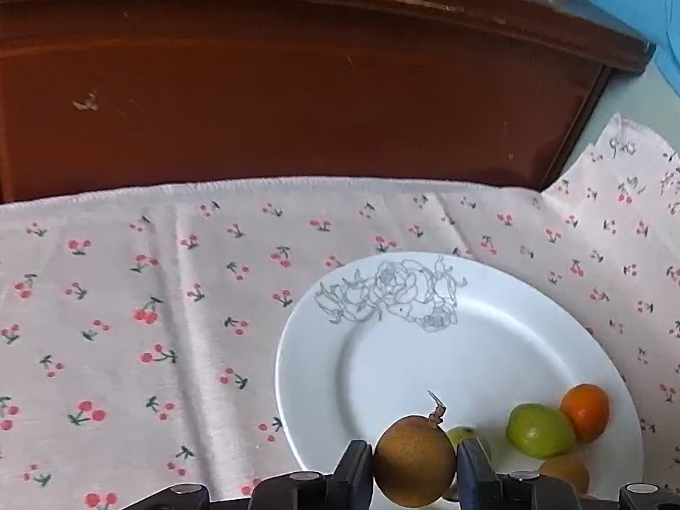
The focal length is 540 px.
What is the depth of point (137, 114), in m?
0.27
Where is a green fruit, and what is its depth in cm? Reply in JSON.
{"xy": [538, 430], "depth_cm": 25.6}
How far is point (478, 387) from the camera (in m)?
0.29
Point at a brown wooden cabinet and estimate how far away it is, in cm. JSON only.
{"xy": [272, 87], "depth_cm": 29.5}
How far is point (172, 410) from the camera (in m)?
0.23
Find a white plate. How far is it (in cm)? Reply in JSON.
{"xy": [404, 349], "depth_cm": 29.1}
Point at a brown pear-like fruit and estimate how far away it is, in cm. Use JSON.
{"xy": [414, 462], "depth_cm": 14.1}
